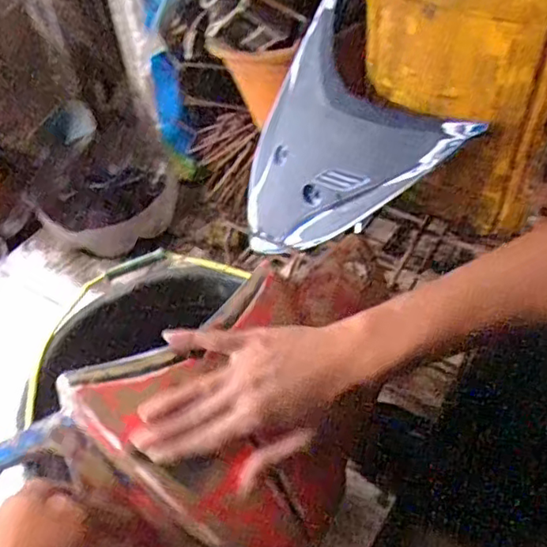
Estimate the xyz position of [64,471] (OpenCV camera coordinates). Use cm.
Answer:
(-15.8, 15.0, 45.4)

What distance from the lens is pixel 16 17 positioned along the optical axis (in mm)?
1181

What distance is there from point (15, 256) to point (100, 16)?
0.483 meters

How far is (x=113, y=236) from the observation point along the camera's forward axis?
1092 mm

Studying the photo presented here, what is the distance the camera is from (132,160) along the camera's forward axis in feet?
3.871

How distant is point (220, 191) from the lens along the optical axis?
1.117 metres

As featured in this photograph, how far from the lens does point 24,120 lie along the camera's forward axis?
1315mm

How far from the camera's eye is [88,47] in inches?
48.13

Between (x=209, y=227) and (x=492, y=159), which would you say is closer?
(x=492, y=159)

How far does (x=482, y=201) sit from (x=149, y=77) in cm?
59.7

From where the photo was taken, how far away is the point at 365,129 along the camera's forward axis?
27.86 inches

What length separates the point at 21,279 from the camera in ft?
3.599

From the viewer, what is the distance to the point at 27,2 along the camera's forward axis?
115.4 centimetres

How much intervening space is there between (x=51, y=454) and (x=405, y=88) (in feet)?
1.777

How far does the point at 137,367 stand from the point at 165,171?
0.762 metres

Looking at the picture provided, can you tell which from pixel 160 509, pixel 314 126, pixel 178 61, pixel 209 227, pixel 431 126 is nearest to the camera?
pixel 160 509

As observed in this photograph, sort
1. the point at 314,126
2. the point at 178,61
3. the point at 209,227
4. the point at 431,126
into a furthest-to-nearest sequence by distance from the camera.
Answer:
1. the point at 209,227
2. the point at 178,61
3. the point at 314,126
4. the point at 431,126

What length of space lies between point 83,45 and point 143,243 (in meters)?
0.433

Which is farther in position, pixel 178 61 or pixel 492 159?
pixel 178 61

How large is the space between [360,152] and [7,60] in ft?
2.828

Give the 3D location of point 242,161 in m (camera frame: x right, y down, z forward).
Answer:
(-0.053, -0.190, 1.043)

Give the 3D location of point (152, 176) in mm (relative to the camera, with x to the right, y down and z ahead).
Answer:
(-235, -187, 1190)

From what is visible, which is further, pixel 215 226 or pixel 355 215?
pixel 215 226
